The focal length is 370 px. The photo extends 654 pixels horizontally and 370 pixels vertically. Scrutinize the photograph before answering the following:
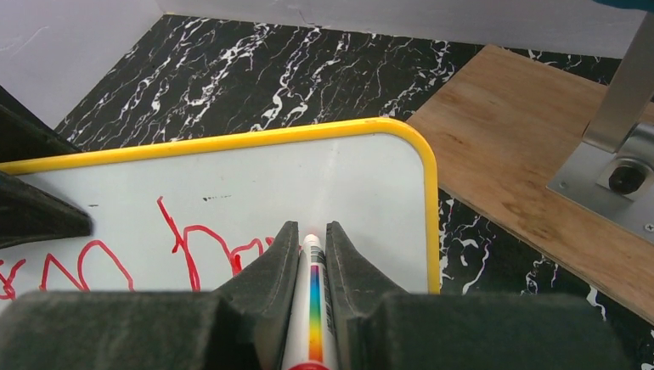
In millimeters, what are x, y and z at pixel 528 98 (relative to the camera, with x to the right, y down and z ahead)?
(241, -104, 443)

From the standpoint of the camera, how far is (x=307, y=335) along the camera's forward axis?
0.080m

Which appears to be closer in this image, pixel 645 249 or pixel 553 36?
pixel 645 249

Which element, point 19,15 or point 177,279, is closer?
point 177,279

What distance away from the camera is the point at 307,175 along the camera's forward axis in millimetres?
172

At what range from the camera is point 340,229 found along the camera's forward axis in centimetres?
13.4

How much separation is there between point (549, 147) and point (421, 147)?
0.316 metres

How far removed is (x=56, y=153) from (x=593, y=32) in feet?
1.869

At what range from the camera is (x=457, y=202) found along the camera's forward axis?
15.86 inches

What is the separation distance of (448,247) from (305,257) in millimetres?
286

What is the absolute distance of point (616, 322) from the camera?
0.314m

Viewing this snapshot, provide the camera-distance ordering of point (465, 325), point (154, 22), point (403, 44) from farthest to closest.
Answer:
point (154, 22), point (403, 44), point (465, 325)

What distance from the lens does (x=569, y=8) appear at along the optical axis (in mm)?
448

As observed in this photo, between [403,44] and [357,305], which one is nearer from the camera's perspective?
[357,305]

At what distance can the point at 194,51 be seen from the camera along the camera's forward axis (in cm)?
67.2

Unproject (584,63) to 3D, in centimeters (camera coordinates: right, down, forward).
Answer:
(32.4, -15.4, 46.6)

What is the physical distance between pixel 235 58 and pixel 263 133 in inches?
20.36

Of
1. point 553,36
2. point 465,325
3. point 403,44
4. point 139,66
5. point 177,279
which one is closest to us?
point 465,325

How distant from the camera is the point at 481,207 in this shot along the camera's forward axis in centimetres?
38.5

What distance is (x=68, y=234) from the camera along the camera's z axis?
189 mm

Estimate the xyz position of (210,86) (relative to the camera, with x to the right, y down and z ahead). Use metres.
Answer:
(-0.195, -0.165, 0.606)

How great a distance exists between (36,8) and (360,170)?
0.726 m

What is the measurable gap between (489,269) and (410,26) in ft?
1.244
